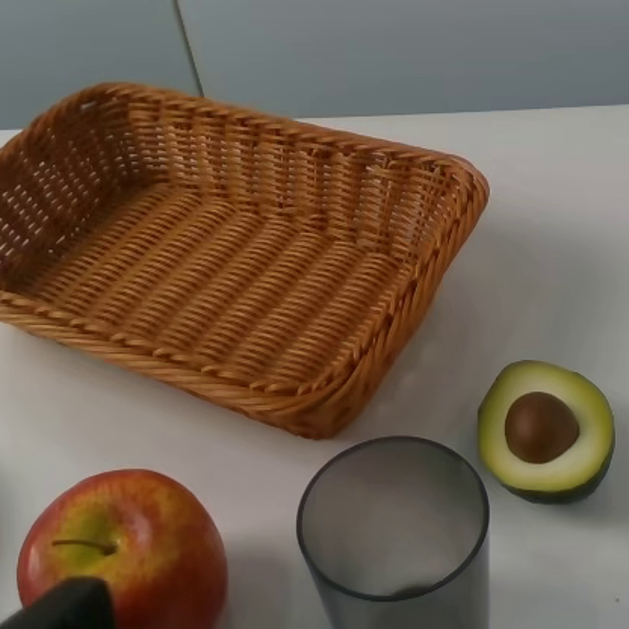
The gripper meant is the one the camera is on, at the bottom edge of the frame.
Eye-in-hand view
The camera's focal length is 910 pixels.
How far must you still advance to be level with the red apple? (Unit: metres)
0.202
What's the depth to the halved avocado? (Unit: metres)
0.415
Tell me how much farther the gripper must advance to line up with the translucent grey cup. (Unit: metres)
0.241
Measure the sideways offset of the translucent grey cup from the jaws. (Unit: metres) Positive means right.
-0.023
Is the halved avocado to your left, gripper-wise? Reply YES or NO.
NO
